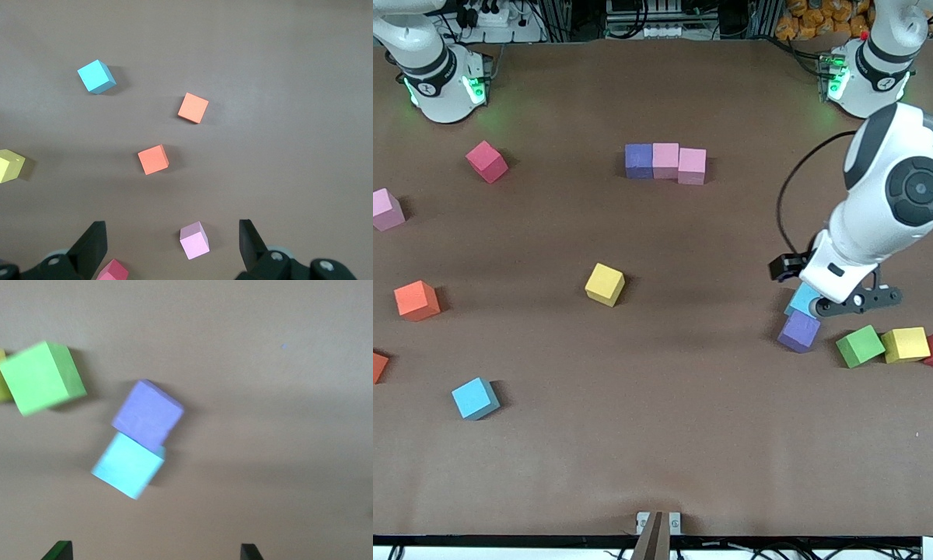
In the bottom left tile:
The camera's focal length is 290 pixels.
Check whether the green block at 41,376 measures more than 5 centimetres from side to side. (Y/N) Answer: Y
What distance separates the purple block at 148,412 from the green block at 41,376 in centimeters? No need to be exact. Answer: 12 centimetres
